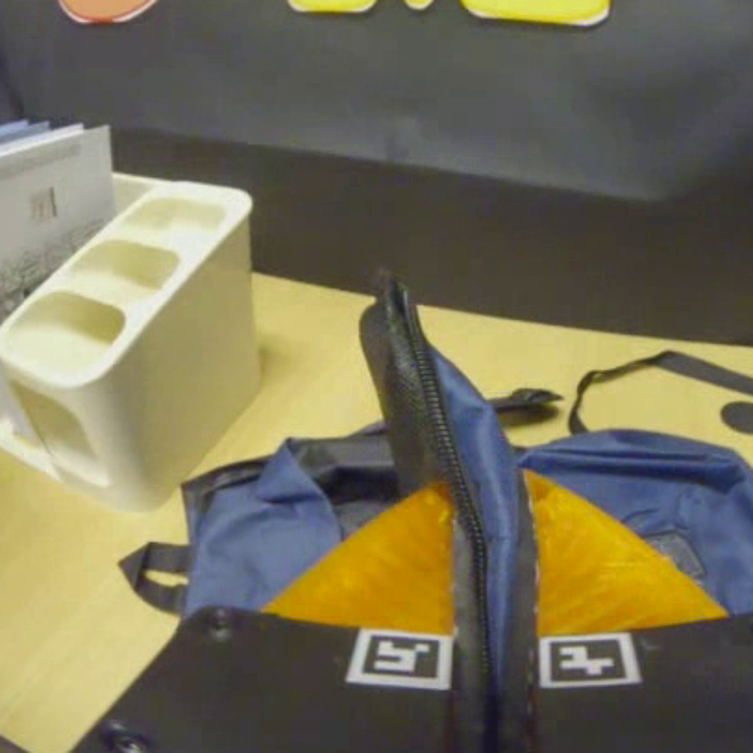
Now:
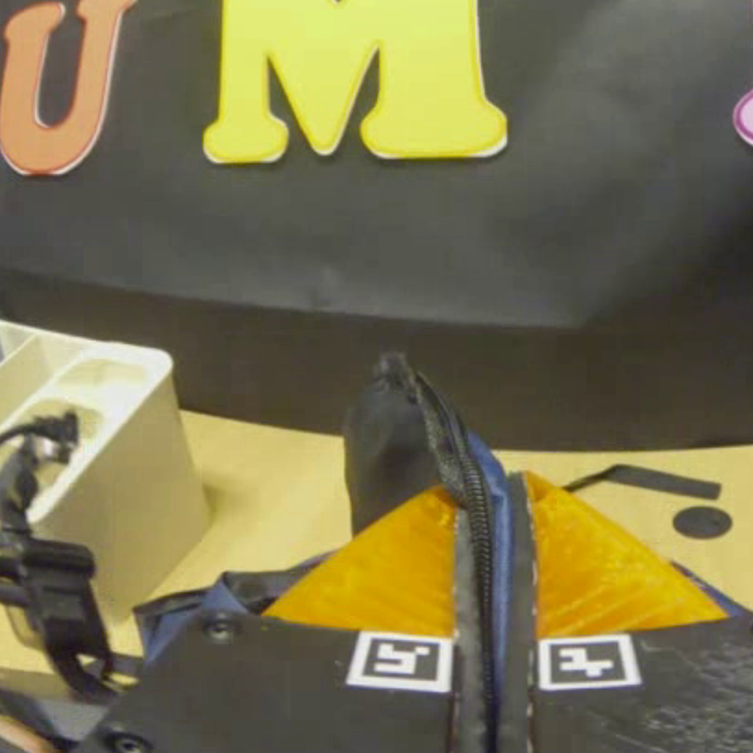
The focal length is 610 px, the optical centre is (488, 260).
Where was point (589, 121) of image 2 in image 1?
[690, 6]
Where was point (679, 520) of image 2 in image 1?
[726, 413]
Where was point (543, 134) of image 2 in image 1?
[643, 12]
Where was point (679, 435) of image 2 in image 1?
[729, 330]
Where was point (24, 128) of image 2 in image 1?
out of view
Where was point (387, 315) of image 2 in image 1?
[465, 175]
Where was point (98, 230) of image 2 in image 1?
[162, 79]
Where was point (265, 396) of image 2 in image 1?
[322, 252]
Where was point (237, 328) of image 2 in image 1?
[306, 177]
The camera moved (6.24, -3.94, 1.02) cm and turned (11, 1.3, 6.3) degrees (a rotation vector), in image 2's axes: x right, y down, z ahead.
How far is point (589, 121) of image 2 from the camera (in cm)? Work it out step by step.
In image 1: (690, 6)
Lens distortion: too large to triangulate
Estimated depth ≈ 56.2 cm
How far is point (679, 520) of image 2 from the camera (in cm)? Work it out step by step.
In image 1: (726, 413)
Lens distortion: too large to triangulate
Estimated depth ≈ 50.3 cm
